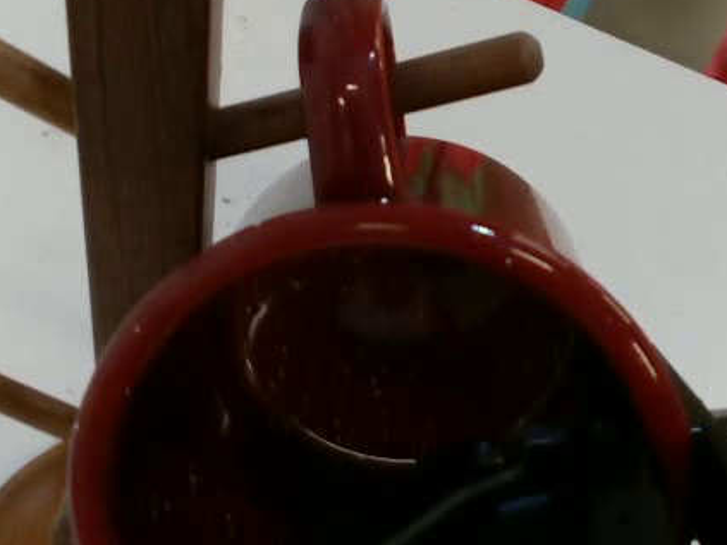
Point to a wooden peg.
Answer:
(401, 91)

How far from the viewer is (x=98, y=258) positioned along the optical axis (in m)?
0.22

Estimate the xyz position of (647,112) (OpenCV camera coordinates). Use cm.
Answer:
(17.1, -9.7, 61.5)

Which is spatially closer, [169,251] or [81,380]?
[169,251]

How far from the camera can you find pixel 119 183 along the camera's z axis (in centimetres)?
19.4

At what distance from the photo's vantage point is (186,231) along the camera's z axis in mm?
206

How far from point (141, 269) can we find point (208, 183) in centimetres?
2.5

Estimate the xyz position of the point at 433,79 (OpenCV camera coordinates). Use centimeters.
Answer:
(1.3, -3.5, 18.7)

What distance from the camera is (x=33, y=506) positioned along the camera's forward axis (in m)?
0.41

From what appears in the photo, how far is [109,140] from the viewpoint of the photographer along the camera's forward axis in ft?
0.60

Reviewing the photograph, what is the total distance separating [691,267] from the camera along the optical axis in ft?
1.79

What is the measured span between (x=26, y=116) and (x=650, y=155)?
0.34 m

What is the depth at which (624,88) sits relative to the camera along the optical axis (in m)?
0.62

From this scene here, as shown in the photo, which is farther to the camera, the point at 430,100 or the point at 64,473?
the point at 64,473

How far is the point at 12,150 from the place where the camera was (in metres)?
0.53

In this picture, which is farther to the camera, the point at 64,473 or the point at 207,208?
the point at 64,473

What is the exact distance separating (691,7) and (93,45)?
5.003 feet

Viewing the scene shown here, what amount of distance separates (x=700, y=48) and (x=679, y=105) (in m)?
0.94
